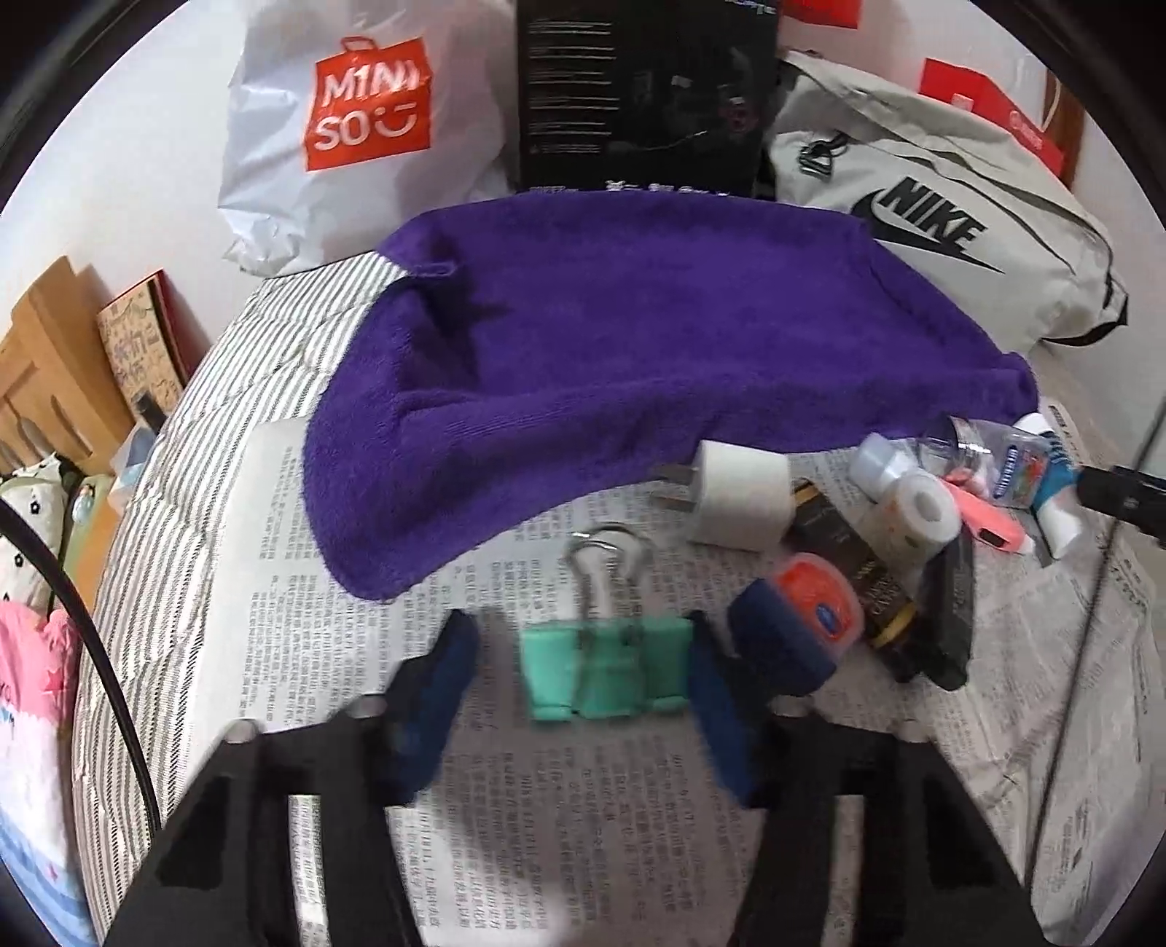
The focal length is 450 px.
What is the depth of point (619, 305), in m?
0.210
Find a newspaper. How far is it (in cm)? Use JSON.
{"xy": [573, 833], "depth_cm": 9.0}
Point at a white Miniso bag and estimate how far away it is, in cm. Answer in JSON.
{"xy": [313, 189], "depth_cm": 20.5}
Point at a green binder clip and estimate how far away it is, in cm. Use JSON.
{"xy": [597, 669], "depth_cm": 10.7}
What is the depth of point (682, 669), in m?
0.107
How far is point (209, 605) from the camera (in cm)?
12.1
